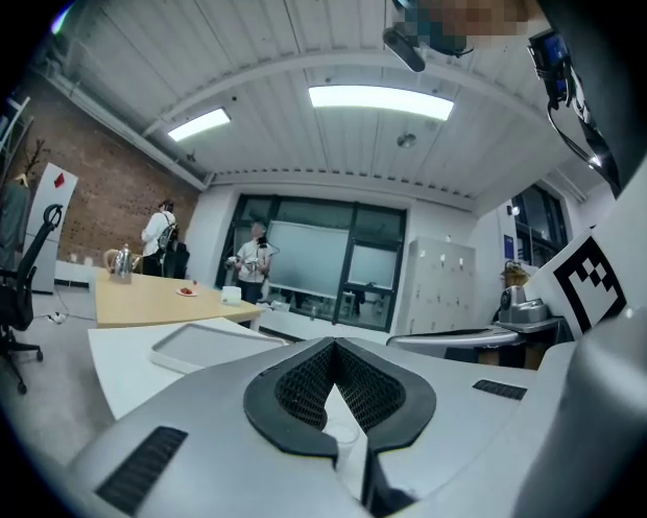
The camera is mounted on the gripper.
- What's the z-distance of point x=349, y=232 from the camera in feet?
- 8.9 feet.
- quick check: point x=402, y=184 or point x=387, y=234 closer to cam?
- Point x=402, y=184.
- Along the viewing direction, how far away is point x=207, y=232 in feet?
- 9.4 feet.
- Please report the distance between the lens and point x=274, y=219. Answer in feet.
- 10.0 feet.
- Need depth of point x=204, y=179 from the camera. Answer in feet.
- 9.9 feet.
